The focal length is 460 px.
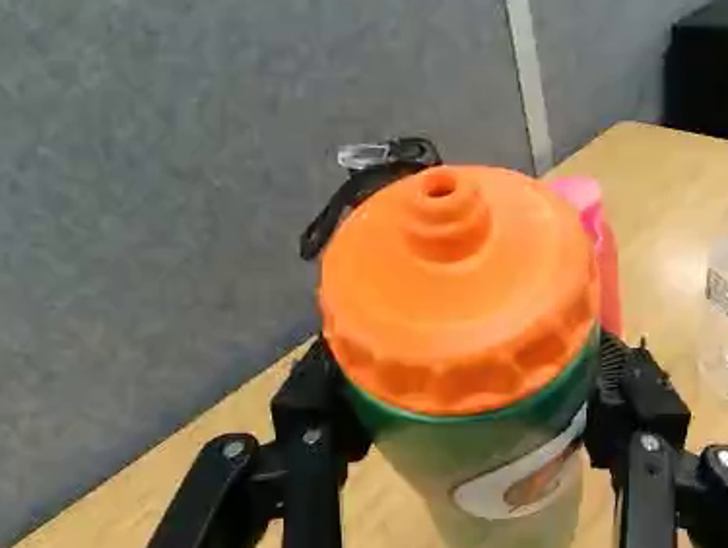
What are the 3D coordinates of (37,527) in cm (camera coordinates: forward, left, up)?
(56.1, 31.5, -25.0)

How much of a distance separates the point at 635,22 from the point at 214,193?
2.330ft

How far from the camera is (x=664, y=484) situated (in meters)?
0.102

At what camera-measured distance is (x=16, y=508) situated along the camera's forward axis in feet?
1.783

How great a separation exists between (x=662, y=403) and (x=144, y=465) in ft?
1.782

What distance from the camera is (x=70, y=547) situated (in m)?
0.503

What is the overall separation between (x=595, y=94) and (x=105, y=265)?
0.704m

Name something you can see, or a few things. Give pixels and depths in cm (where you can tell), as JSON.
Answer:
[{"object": "pink bottle", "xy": [596, 232]}, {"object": "green bottle", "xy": [513, 504], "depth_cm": 13.3}]

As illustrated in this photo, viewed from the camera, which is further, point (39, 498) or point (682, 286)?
point (39, 498)

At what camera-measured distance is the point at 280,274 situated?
0.572 m

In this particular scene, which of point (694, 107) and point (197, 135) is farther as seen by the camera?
point (694, 107)

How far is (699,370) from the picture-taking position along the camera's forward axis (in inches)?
13.81

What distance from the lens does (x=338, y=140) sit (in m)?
0.537

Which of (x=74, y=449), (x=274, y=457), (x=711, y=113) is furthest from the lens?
(x=711, y=113)

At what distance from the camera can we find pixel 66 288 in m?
0.482

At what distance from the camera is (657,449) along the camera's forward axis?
0.359 feet

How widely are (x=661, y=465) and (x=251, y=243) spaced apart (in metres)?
0.482

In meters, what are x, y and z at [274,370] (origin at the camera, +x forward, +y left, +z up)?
(0.579, 0.096, -0.108)
